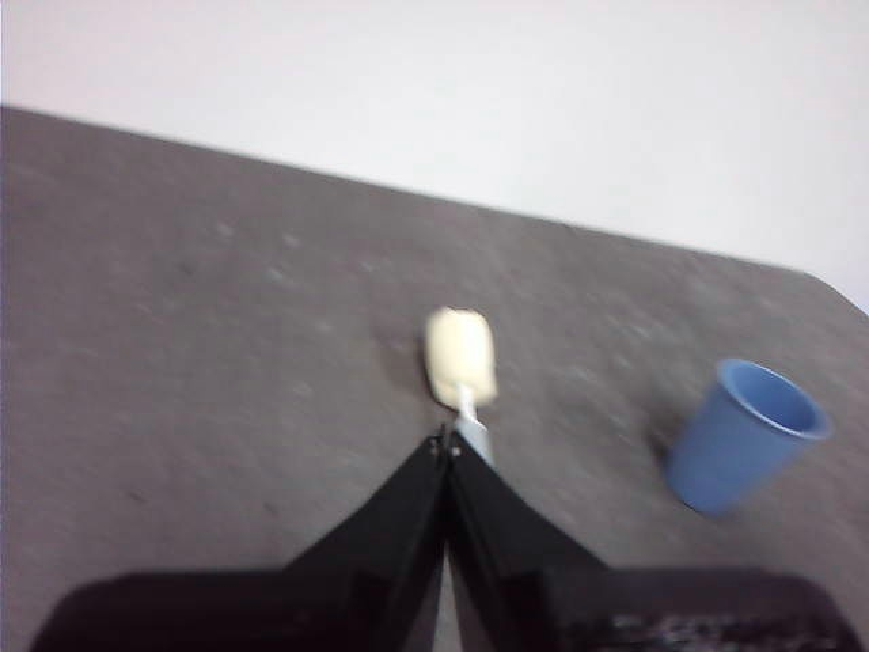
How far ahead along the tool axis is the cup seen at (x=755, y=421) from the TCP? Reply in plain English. Along the gripper's pointing direction, the cup seen at (x=755, y=421) lies ahead of the fingertips by 27.3 centimeters.
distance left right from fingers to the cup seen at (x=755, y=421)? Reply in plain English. The lateral move that lines the hand up with the cup seen at (x=755, y=421) is 22.0 centimeters right.
